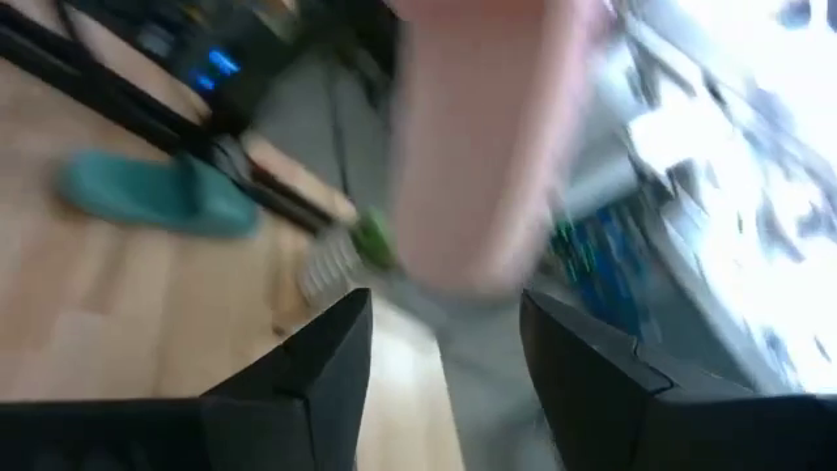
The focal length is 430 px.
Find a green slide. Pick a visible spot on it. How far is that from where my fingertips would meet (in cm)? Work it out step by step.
Where the fingertips would meet: at (456, 306), depth ~ 10.9 cm
Green slide: at (158, 195), depth ~ 52.7 cm
Ahead = object depth - fingertip depth = 52.7 - 10.9 = 41.8 cm
Right of the fingertips ~ -33.0 cm
Down from the fingertips ~ -6.5 cm
Straight-line distance = sqrt(ahead**2 + right**2 + down**2) = sqrt(41.8**2 + (-33.0)**2 + (-6.5)**2) = 53.7 cm
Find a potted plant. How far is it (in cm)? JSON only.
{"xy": [343, 255], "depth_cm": 65.7}
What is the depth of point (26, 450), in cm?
3.5
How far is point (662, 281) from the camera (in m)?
4.650
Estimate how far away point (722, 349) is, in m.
4.278
